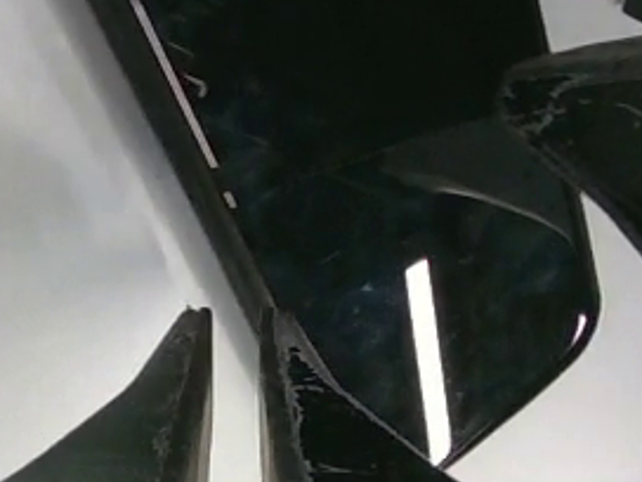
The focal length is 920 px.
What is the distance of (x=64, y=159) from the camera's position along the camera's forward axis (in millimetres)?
147

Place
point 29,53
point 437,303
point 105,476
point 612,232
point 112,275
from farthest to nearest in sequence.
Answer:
point 612,232 > point 437,303 > point 112,275 > point 29,53 > point 105,476

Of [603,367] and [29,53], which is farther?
[603,367]

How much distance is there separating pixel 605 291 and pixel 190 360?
14.7 cm

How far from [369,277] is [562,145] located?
0.043 m

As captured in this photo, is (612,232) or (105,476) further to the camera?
(612,232)

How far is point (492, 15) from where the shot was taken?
0.169 meters

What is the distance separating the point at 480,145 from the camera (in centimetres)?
18.0

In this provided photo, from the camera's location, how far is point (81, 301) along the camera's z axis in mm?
158

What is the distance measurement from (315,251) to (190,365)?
2.24 inches

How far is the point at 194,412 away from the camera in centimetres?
10.2

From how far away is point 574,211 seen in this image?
202 millimetres

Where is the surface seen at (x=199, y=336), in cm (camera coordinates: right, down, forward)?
(-1.7, 1.3, 12.8)

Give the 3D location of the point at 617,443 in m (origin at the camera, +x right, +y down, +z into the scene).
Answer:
(0.082, 0.056, 0.265)

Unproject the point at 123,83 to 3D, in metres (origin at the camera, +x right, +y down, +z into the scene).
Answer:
(-0.032, -0.026, 0.147)

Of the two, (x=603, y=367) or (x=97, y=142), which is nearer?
(x=97, y=142)

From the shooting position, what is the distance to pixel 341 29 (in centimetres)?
15.3

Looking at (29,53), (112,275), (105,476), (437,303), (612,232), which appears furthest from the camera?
(612,232)

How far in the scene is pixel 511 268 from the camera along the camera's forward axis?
198 millimetres

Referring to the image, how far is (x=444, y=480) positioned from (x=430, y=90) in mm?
100

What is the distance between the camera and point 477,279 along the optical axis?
0.635 ft

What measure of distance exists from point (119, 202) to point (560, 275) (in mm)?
102
